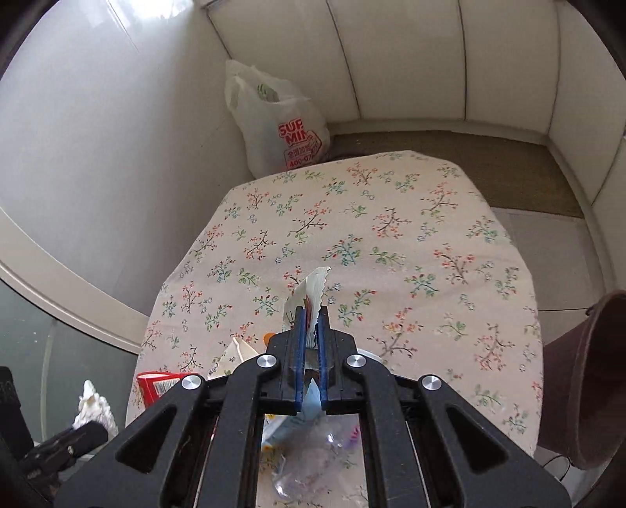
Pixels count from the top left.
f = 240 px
Q1. what depth is pixel (499, 219) at
Measure in mm.
A1. 530 mm

Q2. I need to know: is pixel (511, 263) nearer the camera than pixel (186, 431) is?
A2. no

Q3. please estimate depth for pixel (482, 106)
Measure in mm.
A3. 578 mm

